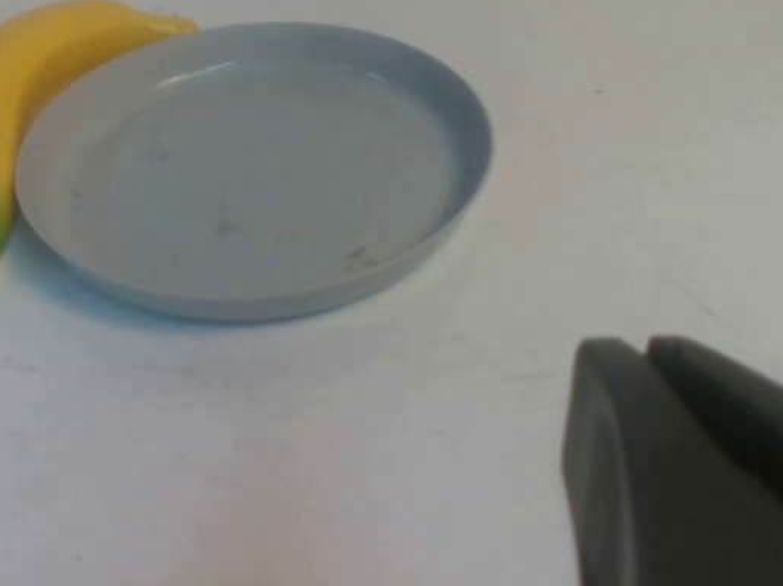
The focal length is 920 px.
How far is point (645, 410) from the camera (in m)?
0.094
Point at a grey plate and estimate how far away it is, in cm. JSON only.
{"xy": [255, 171], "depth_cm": 37.1}
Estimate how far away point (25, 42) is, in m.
0.400
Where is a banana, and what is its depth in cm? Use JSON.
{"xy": [54, 42], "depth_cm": 40.6}
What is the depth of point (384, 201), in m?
0.350
